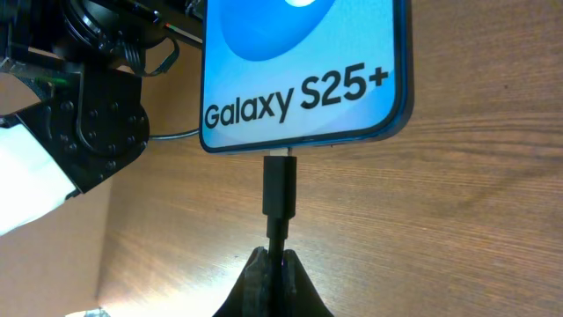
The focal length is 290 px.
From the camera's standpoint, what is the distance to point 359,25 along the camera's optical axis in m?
0.069

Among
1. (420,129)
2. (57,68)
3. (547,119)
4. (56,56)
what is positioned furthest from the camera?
(420,129)

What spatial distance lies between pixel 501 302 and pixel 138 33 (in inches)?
12.90

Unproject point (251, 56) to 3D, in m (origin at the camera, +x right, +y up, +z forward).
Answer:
(-0.009, 0.033, 0.092)

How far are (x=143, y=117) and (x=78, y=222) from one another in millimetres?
660

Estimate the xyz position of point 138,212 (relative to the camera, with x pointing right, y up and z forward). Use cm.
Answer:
(-31.2, -12.2, 63.1)

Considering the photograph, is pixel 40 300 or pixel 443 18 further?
pixel 40 300

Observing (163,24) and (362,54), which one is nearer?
(362,54)

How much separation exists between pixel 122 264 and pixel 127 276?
3.5 centimetres

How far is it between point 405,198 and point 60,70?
0.980 ft

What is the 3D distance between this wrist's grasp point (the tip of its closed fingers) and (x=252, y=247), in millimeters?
325

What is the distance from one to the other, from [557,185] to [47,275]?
2.954 ft

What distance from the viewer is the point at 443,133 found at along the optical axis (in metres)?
0.271

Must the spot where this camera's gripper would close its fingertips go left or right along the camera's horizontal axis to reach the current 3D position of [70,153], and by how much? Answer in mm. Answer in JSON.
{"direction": "left", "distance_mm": 128}

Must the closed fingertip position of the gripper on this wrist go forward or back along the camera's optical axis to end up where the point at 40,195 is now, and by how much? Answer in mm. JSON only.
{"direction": "forward", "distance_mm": 71}

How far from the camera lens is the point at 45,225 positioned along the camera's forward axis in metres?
0.648

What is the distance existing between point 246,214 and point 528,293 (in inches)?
12.34

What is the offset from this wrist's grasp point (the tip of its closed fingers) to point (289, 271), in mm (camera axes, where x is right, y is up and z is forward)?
(3, 5, -21)

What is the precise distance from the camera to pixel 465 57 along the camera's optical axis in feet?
0.879

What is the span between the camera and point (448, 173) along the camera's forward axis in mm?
264

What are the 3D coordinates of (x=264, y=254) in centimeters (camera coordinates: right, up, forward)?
(-0.4, -2.9, 8.6)

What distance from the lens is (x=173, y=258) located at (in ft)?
1.711

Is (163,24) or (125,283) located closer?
(163,24)

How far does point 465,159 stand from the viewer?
0.256 metres

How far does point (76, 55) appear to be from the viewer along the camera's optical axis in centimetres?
18.8

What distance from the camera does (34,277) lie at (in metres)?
0.636

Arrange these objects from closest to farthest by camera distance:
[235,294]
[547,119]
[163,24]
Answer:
[235,294], [163,24], [547,119]
